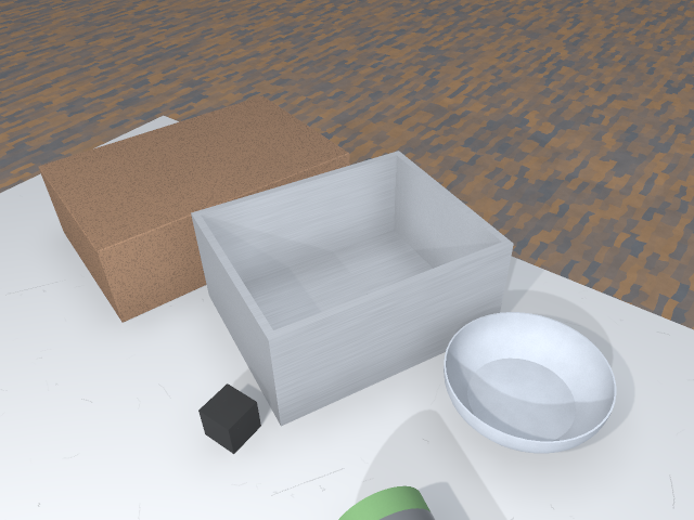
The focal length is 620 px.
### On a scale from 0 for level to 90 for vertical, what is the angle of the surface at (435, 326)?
About 90°.

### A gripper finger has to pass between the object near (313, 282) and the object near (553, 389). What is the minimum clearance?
About 1.0 cm.

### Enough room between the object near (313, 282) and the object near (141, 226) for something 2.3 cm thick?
No.

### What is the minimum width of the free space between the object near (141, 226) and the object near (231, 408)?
About 14.0 cm.

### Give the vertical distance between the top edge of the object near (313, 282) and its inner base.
About 8.7 cm.

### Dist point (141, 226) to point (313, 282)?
About 16.0 cm.

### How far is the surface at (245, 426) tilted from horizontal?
About 90°.

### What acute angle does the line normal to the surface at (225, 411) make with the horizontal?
About 90°.

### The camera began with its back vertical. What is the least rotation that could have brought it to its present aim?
About 40°.

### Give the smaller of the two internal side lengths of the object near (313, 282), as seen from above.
About 15.1 cm.

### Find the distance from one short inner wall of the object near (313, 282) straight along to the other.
About 19.0 cm.

